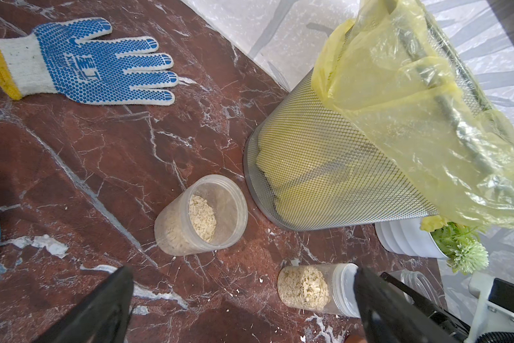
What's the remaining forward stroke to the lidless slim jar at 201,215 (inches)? Around 5.5 inches forward.
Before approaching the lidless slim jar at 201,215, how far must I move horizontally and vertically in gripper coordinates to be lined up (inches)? Move the gripper 2.0 inches left and 3.5 inches down.
